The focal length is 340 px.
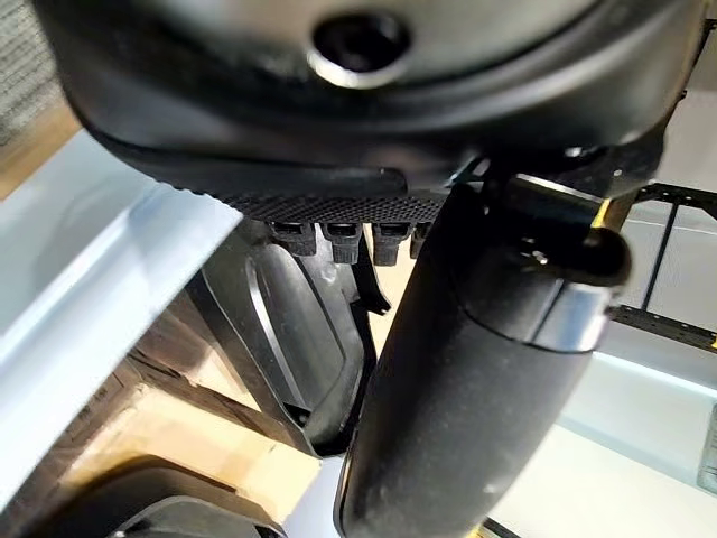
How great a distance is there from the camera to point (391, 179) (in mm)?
60

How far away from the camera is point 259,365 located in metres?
0.245

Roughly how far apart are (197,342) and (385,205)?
0.701 ft

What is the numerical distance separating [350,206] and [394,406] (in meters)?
0.049

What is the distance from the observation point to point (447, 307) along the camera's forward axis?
64 mm

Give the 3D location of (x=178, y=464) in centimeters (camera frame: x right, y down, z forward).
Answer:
(-13.8, 12.5, 23.7)

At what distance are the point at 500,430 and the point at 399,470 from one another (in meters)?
0.027

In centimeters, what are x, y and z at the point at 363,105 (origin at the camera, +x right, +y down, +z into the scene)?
(-0.2, -2.4, 4.6)

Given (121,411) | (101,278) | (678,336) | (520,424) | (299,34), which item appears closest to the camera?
(299,34)

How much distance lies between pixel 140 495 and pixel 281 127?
0.249m

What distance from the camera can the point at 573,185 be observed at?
0.057m

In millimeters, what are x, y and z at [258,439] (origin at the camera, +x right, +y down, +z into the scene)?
(-103, 135, 296)

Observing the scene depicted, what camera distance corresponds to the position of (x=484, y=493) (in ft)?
0.261

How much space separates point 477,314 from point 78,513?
10.23 inches

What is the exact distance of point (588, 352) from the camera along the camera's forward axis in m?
0.061

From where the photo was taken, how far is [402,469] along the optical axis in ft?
0.266

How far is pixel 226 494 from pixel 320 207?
0.281 m

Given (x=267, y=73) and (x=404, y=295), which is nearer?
(x=267, y=73)

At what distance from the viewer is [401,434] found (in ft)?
0.257

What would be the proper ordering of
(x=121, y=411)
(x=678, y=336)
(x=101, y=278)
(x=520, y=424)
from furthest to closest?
(x=678, y=336), (x=121, y=411), (x=101, y=278), (x=520, y=424)

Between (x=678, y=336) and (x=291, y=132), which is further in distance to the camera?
(x=678, y=336)

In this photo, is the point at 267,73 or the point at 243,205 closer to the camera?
the point at 267,73

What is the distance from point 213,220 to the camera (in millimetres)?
144
